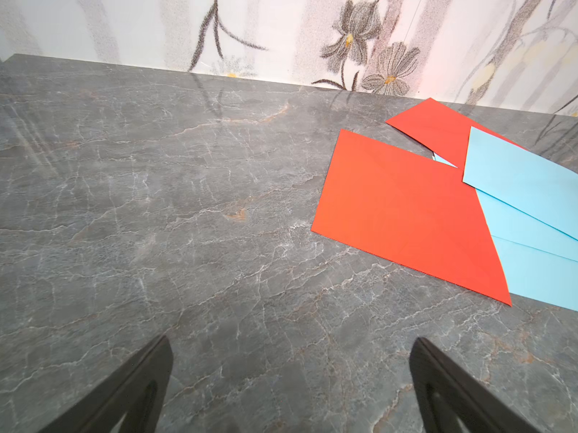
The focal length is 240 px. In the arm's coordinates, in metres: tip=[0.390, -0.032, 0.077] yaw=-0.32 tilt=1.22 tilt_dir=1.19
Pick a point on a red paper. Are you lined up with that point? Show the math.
Red paper: pixel (398, 206)
Where the gripper would land if lowered vertically: (268, 387)
Error right in the image: about 0.136 m
Error up in the image: about 0.161 m
Image right, in the arm's axes = (cos(yaw), sin(yaw)) = (cos(-0.32), sin(-0.32)) = (0.949, -0.315)
Image up, in the arm's axes = (-sin(yaw), cos(yaw)) = (0.315, 0.949)
Move = error right * image right + error up * image up = 0.136 * (0.949, -0.315) + 0.161 * (0.315, 0.949) = (0.180, 0.110) m
Goal = tip + move = (0.390, -0.032) + (0.180, 0.110) = (0.570, 0.078) m
Distance to move = sqrt(0.180^2 + 0.110^2) = 0.211 m
Lined up (within 0.02 m)? 0.211 >= 0.02, so no
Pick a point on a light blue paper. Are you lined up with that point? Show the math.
Light blue paper: pixel (545, 277)
Where the gripper would land if lowered vertically: (268, 387)
Error right in the image: about 0.273 m
Error up in the image: about 0.092 m
Image right, in the arm's axes = (cos(yaw), sin(yaw)) = (cos(-0.32), sin(-0.32)) = (0.949, -0.315)
Image up, in the arm's axes = (-sin(yaw), cos(yaw)) = (0.315, 0.949)
Move = error right * image right + error up * image up = 0.273 * (0.949, -0.315) + 0.092 * (0.315, 0.949) = (0.288, 0.001) m
Goal = tip + move = (0.390, -0.032) + (0.288, 0.001) = (0.678, -0.031) m
Distance to move = sqrt(0.288^2 + 0.001^2) = 0.288 m
Lined up (within 0.02 m)? 0.288 >= 0.02, so no
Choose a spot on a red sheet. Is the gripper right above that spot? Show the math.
Red sheet: pixel (430, 122)
Where the gripper would land if lowered vertically: (268, 387)
Error right in the image: about 0.257 m
Error up in the image: about 0.361 m
Image right, in the arm's axes = (cos(yaw), sin(yaw)) = (cos(-0.32), sin(-0.32)) = (0.949, -0.315)
Image up, in the arm's axes = (-sin(yaw), cos(yaw)) = (0.315, 0.949)
Move = error right * image right + error up * image up = 0.257 * (0.949, -0.315) + 0.361 * (0.315, 0.949) = (0.358, 0.262) m
Goal = tip + move = (0.390, -0.032) + (0.358, 0.262) = (0.748, 0.230) m
Distance to move = sqrt(0.358^2 + 0.262^2) = 0.444 m
Lined up (within 0.02 m)? 0.444 >= 0.02, so no
